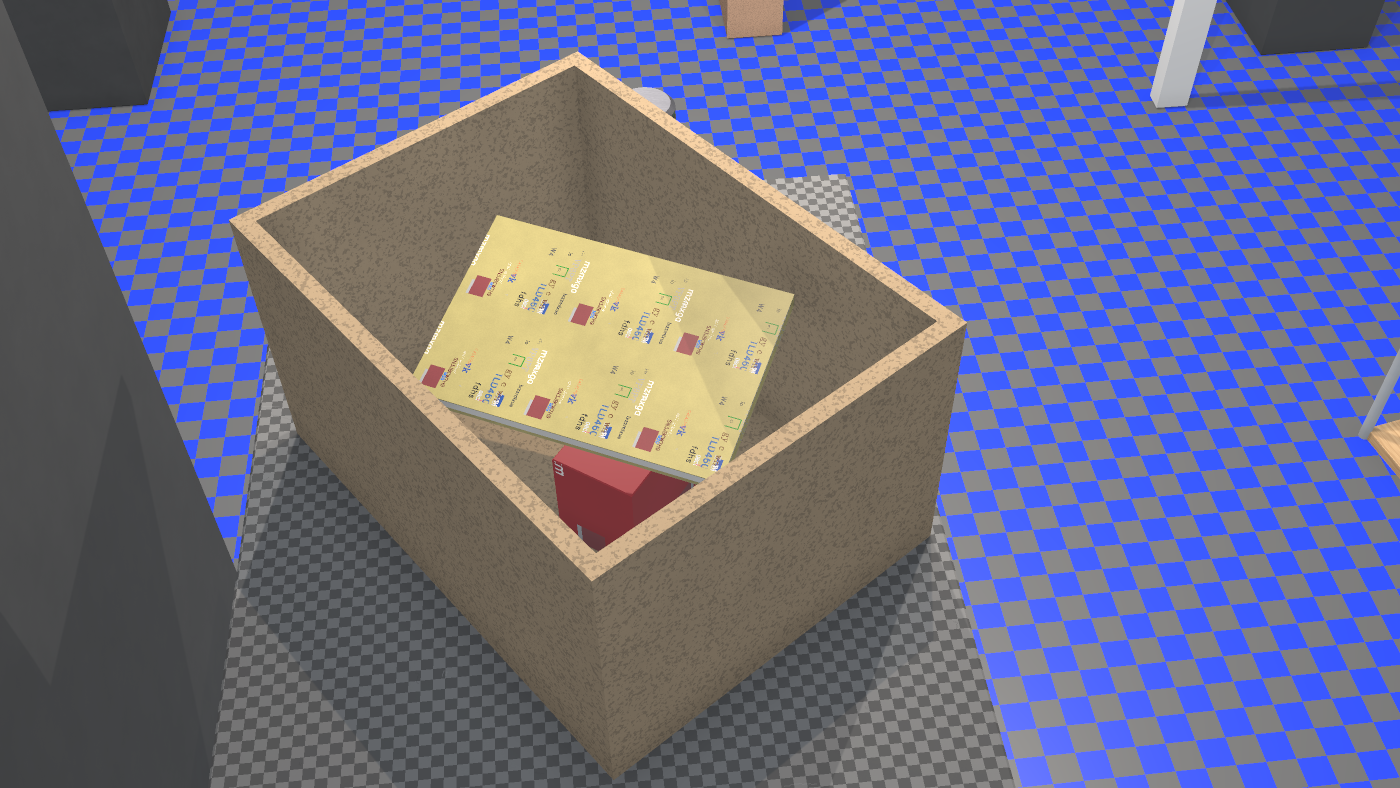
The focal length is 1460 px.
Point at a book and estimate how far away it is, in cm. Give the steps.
Pixel: (606, 349)
Endpoints: (451, 301), (759, 393)
Apparent size = √((759 - 451)² + (393 - 301)²) = 321 px
Actual size ≈ 22.6 cm
Depth = focal length · actual size / apparent size = 1460 · 22.6 / 321 = 102.8 cm
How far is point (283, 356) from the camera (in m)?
1.064
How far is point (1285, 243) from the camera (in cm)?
260.6
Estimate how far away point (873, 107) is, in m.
2.894
